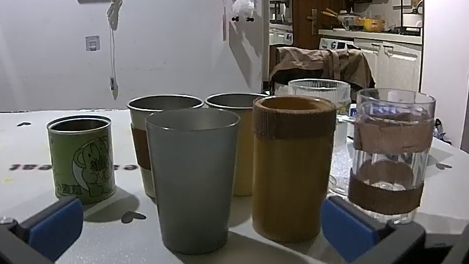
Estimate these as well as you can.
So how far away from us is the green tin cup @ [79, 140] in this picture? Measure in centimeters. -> 35.5cm.
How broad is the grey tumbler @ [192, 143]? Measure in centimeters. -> 6.0cm.
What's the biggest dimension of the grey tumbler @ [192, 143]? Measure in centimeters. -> 12.3cm.
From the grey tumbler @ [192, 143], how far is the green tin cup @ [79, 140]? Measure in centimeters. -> 15.4cm.
